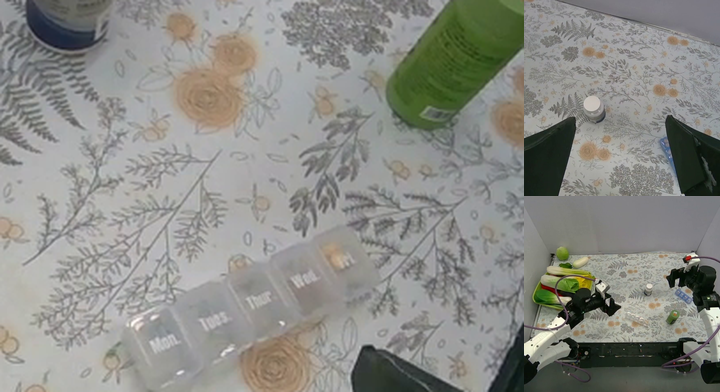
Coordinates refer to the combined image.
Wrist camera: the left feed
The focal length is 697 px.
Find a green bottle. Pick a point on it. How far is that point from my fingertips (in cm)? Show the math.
Where the fingertips would meet: pixel (153, 364), depth ≈ 14.9 cm
Green bottle: pixel (471, 36), depth ≈ 38.1 cm
Ahead = object depth - fingertip depth = 38.1 - 14.9 = 23.2 cm
Right of the fingertips ≈ 17.4 cm
Down from the fingertips ≈ -15.3 cm
Total distance = sqrt(ahead^2 + right^2 + down^2) = sqrt(23.2^2 + 17.4^2 + (-15.3)^2) = 32.8 cm
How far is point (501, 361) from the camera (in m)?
0.401
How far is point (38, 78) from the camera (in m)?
0.409
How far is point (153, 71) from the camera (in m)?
0.428
